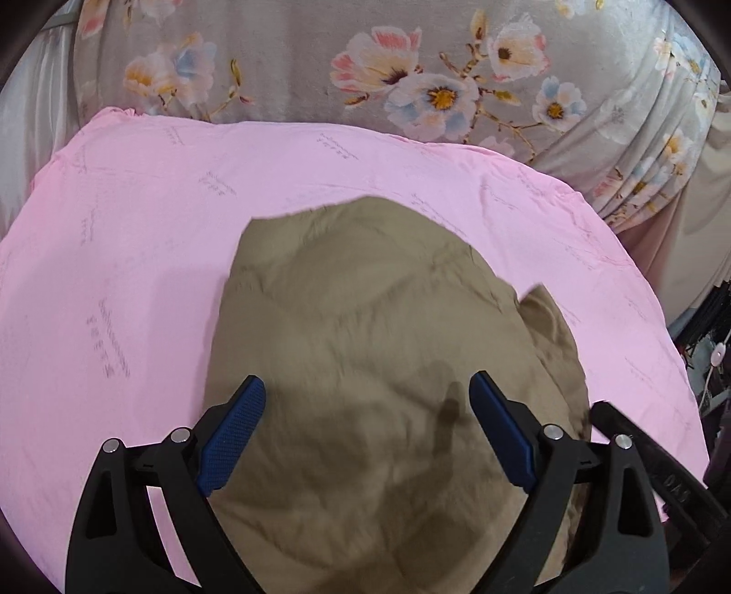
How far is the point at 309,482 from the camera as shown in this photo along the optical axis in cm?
10.0

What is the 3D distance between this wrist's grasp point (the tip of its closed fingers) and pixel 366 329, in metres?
0.02

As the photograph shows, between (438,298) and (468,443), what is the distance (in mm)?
79

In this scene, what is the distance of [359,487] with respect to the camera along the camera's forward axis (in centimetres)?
9.9

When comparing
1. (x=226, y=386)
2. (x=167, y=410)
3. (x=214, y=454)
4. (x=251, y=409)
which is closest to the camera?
(x=214, y=454)

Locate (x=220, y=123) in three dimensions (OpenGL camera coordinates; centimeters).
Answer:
(-34.6, 41.6, -51.5)

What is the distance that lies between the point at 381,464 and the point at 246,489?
0.208ft

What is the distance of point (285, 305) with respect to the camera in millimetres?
147

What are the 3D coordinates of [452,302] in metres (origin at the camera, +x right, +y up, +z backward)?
(0.050, -0.003, -0.154)

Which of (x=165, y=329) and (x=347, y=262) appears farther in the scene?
(x=165, y=329)

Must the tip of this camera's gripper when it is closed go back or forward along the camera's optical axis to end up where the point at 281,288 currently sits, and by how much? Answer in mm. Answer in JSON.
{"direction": "forward", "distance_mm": 25}

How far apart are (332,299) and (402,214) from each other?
0.326 feet

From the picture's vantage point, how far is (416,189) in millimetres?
451

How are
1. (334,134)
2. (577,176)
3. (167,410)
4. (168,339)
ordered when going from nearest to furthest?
(167,410) → (168,339) → (334,134) → (577,176)

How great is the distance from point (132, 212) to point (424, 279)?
0.40 metres

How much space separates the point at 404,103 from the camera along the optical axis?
1.731ft

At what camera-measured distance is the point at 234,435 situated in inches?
3.13

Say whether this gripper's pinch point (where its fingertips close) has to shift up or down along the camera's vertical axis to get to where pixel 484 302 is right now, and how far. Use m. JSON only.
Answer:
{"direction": "up", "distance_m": 0.031}

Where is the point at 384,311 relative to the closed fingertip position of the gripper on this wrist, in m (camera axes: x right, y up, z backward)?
(0.010, 0.027, -0.011)

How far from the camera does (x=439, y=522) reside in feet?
0.29

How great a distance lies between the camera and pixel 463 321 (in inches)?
5.70

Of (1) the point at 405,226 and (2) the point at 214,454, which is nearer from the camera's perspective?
(2) the point at 214,454

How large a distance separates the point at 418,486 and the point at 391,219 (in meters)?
0.17

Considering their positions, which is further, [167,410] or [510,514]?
[167,410]

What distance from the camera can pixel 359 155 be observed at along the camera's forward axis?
48.1 centimetres

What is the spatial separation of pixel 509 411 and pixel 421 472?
5.1cm

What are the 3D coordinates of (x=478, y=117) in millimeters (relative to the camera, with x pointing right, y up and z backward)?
(276, 439, -546)
